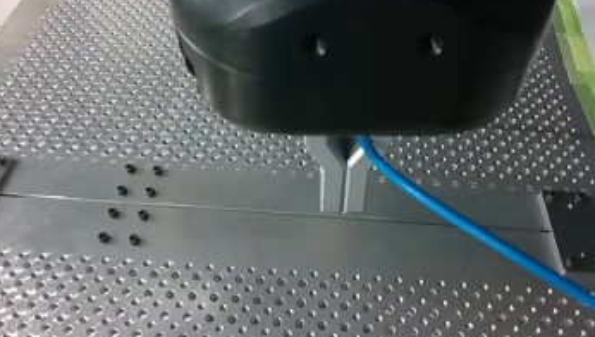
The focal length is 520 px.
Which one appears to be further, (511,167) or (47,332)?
(511,167)

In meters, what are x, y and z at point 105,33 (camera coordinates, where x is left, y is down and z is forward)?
(0.269, -0.190, 0.743)

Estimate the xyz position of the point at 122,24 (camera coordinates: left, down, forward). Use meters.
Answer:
(0.250, -0.205, 0.756)

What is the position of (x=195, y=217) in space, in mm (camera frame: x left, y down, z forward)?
(105, 50, 537)

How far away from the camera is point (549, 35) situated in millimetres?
754

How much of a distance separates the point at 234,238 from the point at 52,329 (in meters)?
0.177

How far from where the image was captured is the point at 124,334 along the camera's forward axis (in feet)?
1.491

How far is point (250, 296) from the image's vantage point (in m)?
0.480

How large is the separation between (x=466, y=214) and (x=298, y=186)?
180 millimetres

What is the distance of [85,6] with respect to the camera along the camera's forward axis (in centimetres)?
78.4

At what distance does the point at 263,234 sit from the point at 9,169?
11.46 inches

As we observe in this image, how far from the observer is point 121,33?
74.3 centimetres

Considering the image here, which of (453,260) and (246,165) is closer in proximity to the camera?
(453,260)

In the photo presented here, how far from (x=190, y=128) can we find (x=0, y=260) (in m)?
0.238

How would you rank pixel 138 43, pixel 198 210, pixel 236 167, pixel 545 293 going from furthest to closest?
1. pixel 138 43
2. pixel 236 167
3. pixel 198 210
4. pixel 545 293

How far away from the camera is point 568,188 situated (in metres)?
0.569

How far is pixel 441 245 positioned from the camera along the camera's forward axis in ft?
1.704

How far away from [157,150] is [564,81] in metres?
0.528

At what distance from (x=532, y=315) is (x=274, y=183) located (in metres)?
0.283

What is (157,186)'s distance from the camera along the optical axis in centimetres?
56.3

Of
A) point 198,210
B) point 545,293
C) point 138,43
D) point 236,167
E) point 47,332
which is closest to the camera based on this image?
point 47,332

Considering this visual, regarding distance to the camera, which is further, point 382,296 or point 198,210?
point 198,210

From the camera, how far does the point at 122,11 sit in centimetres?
77.9
